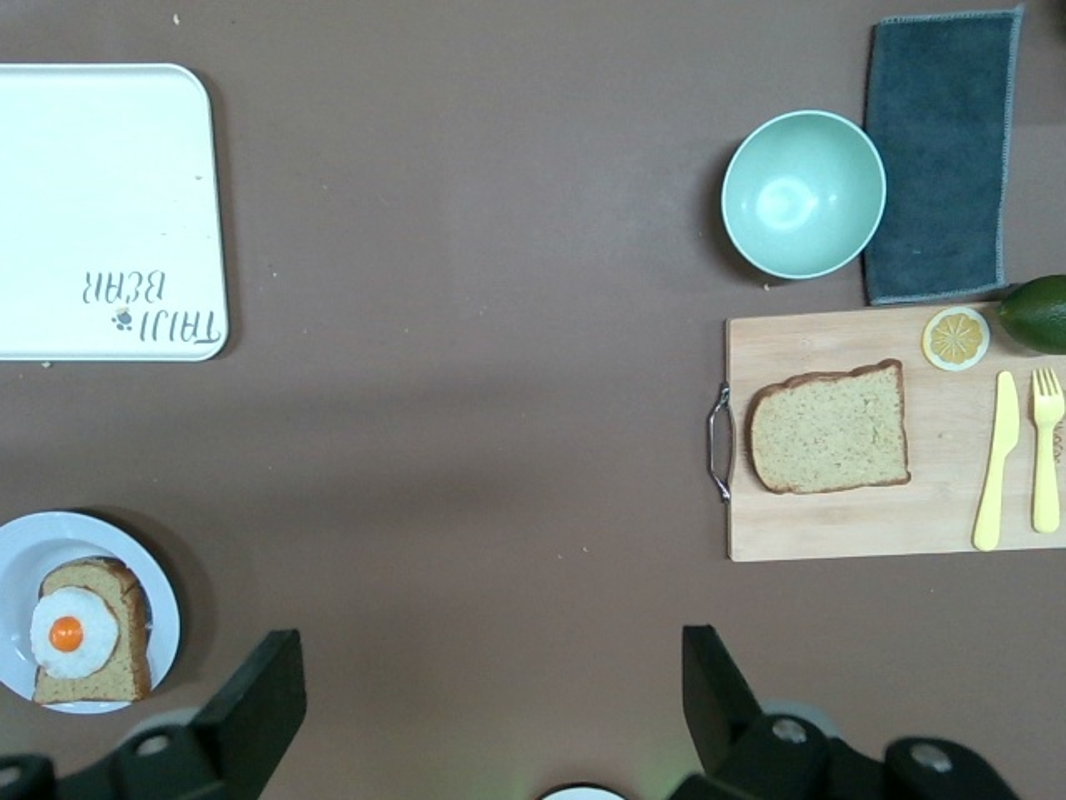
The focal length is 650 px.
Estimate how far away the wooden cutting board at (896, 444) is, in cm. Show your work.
True size ≈ 23.6 cm
Edges: (893, 309), (900, 554)
Size in pixels = √((900 - 893)² + (554 - 309)²) = 245 px
Depth = focal length · true size / size in pixels = 650 · 23.6 / 245 = 62.6 cm
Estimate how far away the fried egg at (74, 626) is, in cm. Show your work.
True size ≈ 9.1 cm
Edges: (74, 587), (74, 677)
Size in pixels = 677 - 587 = 90 px
Depth = focal length · true size / size in pixels = 650 · 9.1 / 90 = 65.7 cm
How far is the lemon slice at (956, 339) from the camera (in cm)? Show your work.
True size ≈ 6.1 cm
Edges: (921, 339), (990, 339)
Size in pixels = 990 - 921 = 69 px
Depth = focal length · true size / size in pixels = 650 · 6.1 / 69 = 57.5 cm
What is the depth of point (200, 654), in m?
0.684
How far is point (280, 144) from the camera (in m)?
0.585
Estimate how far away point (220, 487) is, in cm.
64.8
